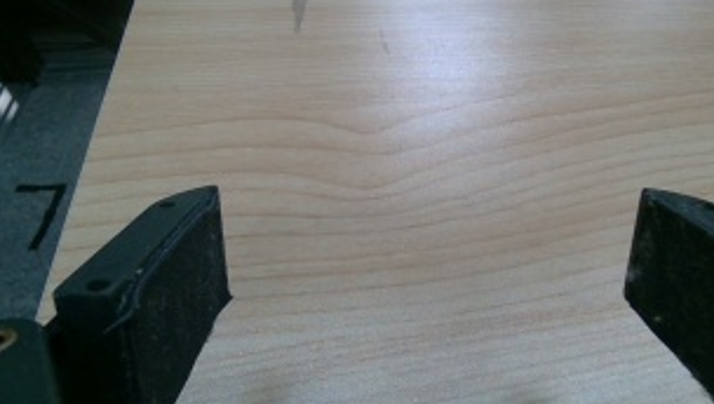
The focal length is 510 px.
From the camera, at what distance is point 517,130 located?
0.197m

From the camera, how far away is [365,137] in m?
0.196

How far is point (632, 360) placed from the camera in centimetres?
13.6

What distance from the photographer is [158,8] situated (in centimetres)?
26.1

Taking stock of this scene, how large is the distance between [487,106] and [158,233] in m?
0.159

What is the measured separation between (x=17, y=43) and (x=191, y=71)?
1.415m

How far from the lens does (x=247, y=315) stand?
150mm

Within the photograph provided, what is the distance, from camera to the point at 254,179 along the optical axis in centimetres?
18.4

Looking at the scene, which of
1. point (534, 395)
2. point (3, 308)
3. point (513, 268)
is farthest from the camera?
point (3, 308)

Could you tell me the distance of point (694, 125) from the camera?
0.195 metres

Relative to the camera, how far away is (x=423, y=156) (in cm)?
18.9

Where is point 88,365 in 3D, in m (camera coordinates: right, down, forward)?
(-0.034, 0.021, 0.065)

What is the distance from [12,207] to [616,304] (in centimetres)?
127.8

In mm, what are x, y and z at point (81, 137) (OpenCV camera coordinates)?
(-673, -158, 1268)

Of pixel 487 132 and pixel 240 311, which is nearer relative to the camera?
pixel 240 311

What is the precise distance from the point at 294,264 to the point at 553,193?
0.301ft

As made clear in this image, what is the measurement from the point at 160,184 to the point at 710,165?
19.9 centimetres

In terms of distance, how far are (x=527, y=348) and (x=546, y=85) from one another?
12.2cm

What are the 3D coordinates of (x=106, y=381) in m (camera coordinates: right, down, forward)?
(-0.032, 0.023, 0.066)

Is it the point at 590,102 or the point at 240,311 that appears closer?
the point at 240,311

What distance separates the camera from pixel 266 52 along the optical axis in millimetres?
234

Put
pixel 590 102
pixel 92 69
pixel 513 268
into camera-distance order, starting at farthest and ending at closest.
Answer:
pixel 92 69
pixel 590 102
pixel 513 268

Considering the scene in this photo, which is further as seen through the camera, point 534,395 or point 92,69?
point 92,69
